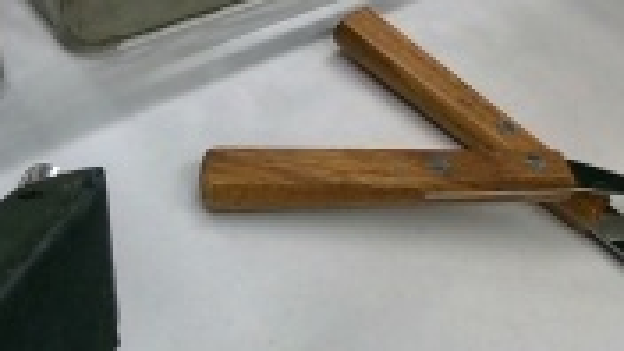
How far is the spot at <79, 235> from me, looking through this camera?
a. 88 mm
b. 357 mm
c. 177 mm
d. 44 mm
a
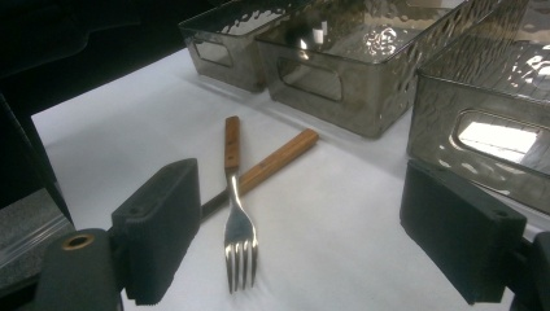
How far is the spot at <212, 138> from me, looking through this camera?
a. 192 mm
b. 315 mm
b
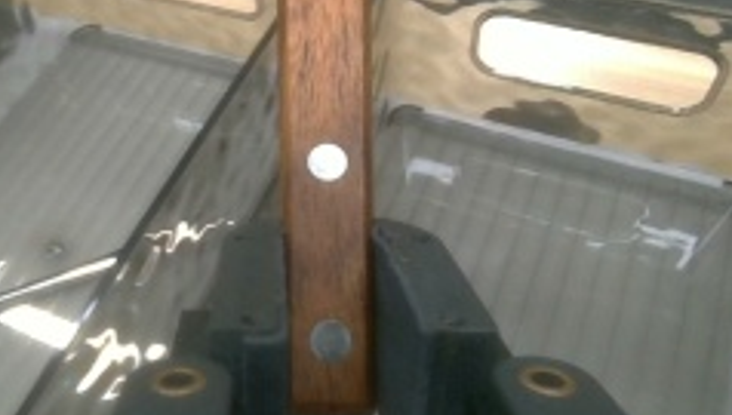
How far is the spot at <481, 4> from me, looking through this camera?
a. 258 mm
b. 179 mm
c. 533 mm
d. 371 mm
a
